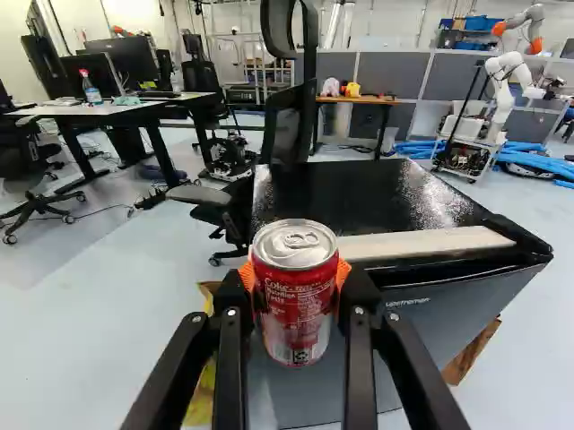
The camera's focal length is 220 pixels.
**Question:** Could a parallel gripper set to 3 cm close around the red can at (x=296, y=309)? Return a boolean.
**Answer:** False

